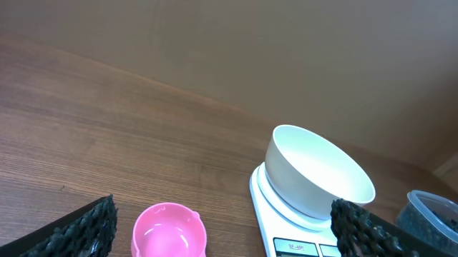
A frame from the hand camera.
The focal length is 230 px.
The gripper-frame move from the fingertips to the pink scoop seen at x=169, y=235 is 6.6 cm left, 14.7 cm down and 10.7 cm forward.
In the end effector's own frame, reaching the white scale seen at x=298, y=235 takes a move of 9.2 cm right, 19.2 cm down and 14.4 cm forward.
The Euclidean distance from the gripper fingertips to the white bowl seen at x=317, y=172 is 35.9 cm.
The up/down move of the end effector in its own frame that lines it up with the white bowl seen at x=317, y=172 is 18.0 cm down.
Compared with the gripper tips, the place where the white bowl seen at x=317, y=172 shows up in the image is higher.
